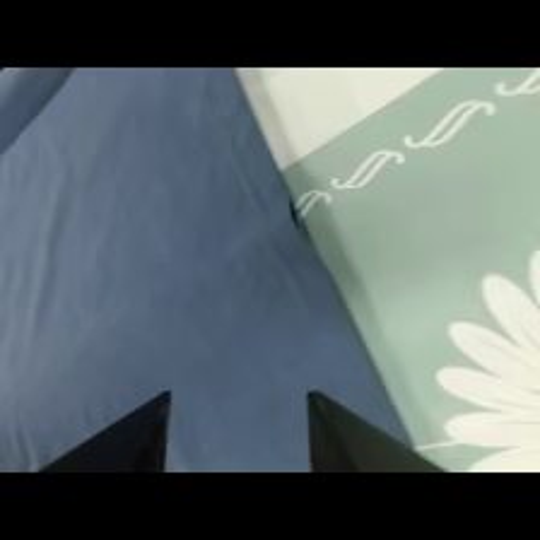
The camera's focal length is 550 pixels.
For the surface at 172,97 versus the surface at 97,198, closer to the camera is the surface at 172,97.
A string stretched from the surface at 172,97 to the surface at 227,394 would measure 162 millimeters.
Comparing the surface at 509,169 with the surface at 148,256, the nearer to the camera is the surface at 509,169.
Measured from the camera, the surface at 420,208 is 222 millimeters away.
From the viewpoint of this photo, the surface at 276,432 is 292 millimeters away.
